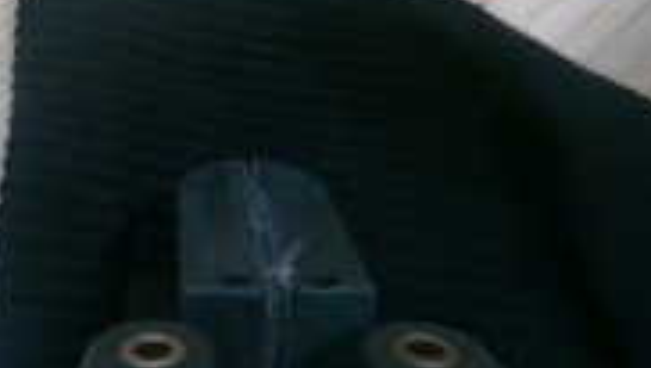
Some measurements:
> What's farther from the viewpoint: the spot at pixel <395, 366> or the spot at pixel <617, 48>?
Looks like the spot at pixel <617, 48>.
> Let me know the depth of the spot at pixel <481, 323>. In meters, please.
0.100m or so.
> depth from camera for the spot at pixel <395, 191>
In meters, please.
Roughly 0.105m.
